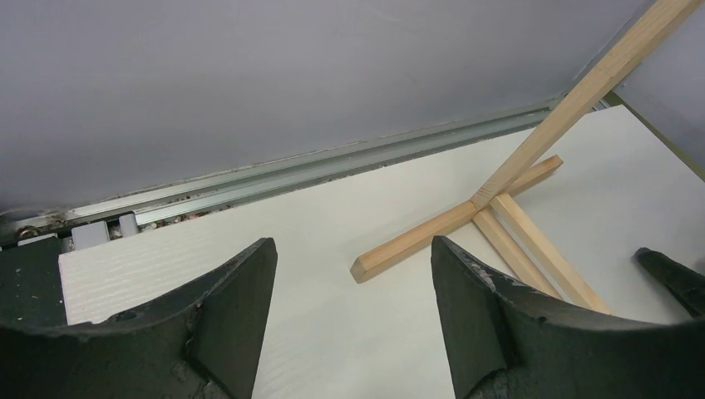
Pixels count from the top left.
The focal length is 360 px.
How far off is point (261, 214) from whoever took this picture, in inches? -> 11.1 inches
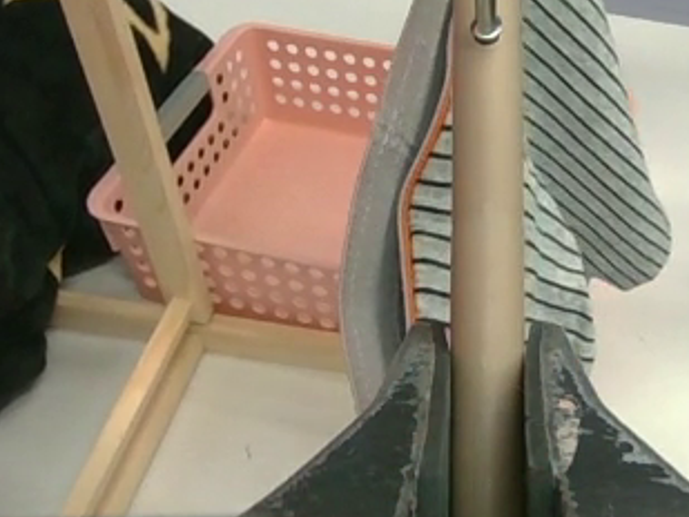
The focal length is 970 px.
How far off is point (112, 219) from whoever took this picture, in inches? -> 23.1 inches
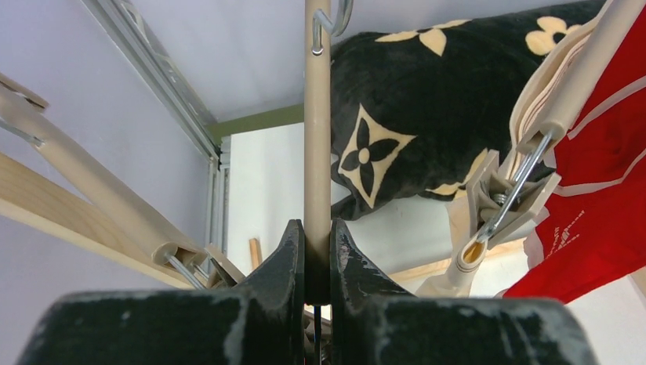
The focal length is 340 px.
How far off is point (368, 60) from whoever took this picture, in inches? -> 22.6 inches
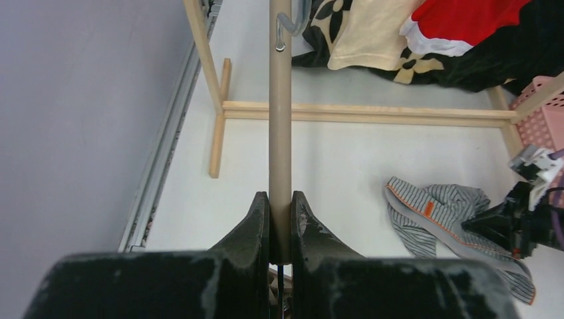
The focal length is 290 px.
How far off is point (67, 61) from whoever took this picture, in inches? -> 14.0 inches
